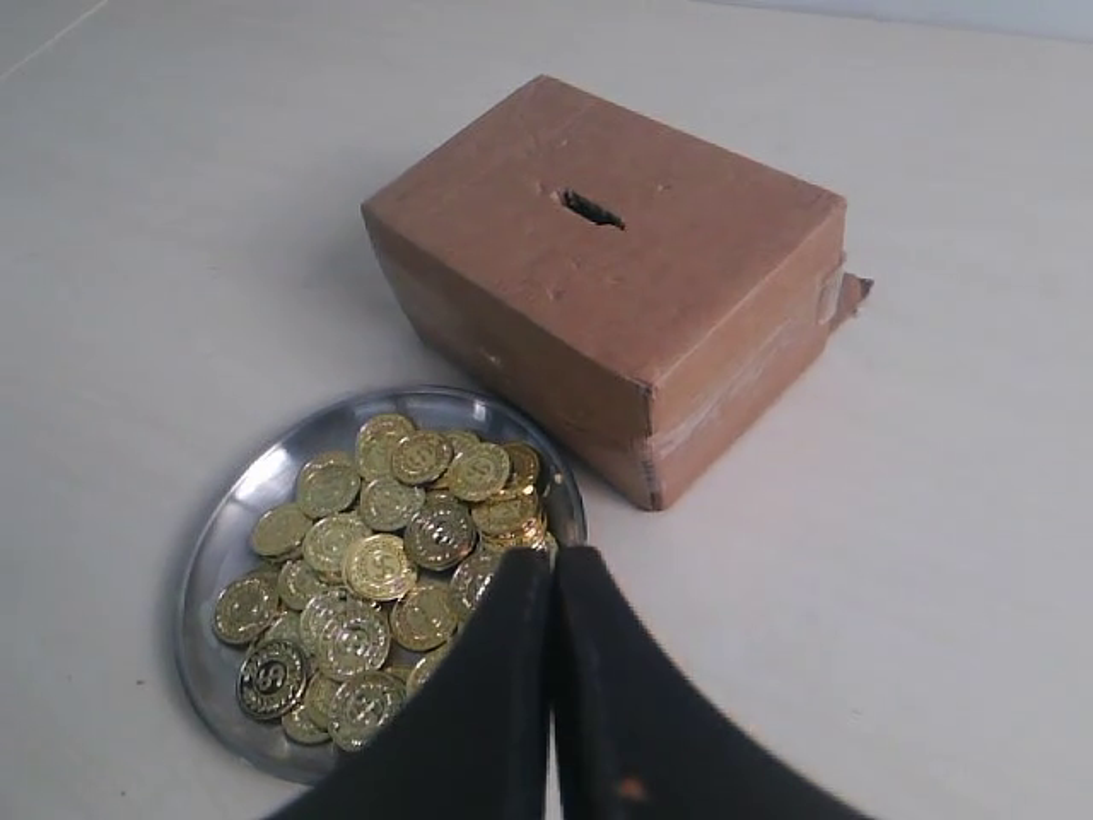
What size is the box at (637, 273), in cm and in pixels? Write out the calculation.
True size ≈ 21.3 cm
Opposite edges: (458, 134), (785, 387)
Size in pixels = √((785 - 458)² + (387 - 134)²) = 413 px
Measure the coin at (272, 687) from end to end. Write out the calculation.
True size ≈ 3.4 cm
Opposite edges: (272, 641), (272, 718)
Size in pixels = 718 - 641 = 77 px
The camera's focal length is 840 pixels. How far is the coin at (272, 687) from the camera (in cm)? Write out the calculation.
Depth = focal length × true size / size in pixels = 840 × 3.4 / 77 = 37.1 cm
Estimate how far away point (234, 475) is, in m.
0.475
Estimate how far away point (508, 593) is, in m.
0.098
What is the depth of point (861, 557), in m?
0.374
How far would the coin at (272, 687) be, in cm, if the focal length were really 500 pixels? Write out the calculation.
Depth = focal length × true size / size in pixels = 500 × 3.4 / 77 = 22.1 cm
